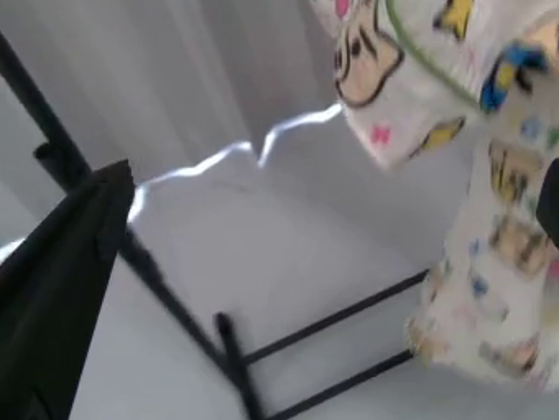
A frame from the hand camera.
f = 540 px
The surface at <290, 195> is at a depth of 141 cm.
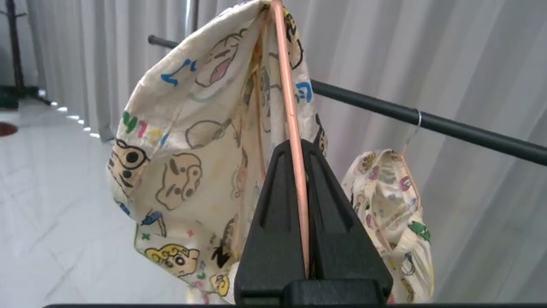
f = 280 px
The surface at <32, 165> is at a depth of 203 cm.
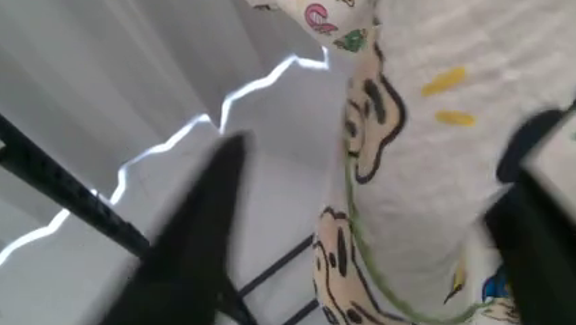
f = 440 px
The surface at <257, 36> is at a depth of 144 cm.
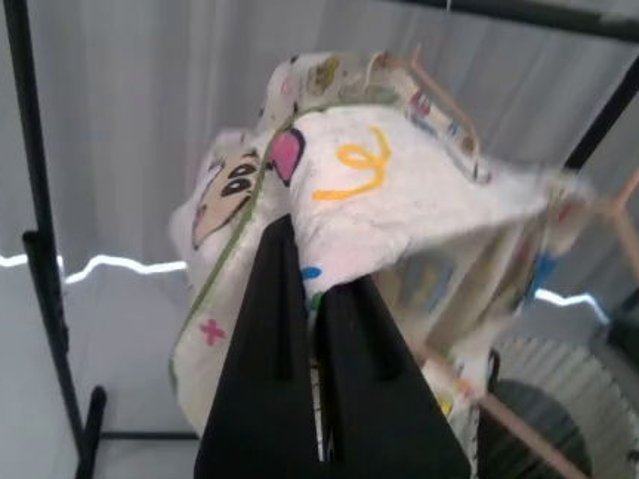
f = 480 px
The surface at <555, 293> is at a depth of 192 cm.
